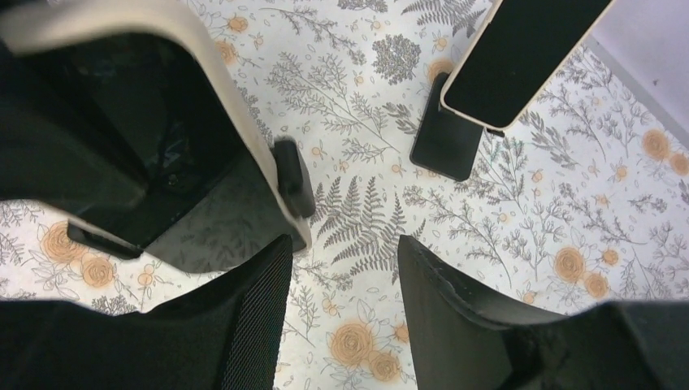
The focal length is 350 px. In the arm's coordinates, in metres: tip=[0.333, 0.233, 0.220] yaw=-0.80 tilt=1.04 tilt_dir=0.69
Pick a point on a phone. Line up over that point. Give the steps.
Phone: pixel (532, 32)
Where the gripper would land: (317, 249)
Gap right in the picture ≈ 0.159 m
Gap up in the picture ≈ 0.168 m
Picture right, in the arm's axes = (cos(yaw), sin(yaw)) = (cos(-0.80), sin(-0.80)) = (0.697, -0.717)
Picture up, in the arm's axes = (-sin(yaw), cos(yaw)) = (0.717, 0.697)
Move = gap right × picture right + gap up × picture up = 0.159 × (0.697, -0.717) + 0.168 × (0.717, 0.697) = (0.231, 0.003) m
New position = tip + move = (0.333, 0.233) + (0.231, 0.003) = (0.564, 0.236) m
Length of the move = √(0.231² + 0.003²) = 0.231 m
Already lined up (within 0.02 m)? 0.231 ≥ 0.02, so no
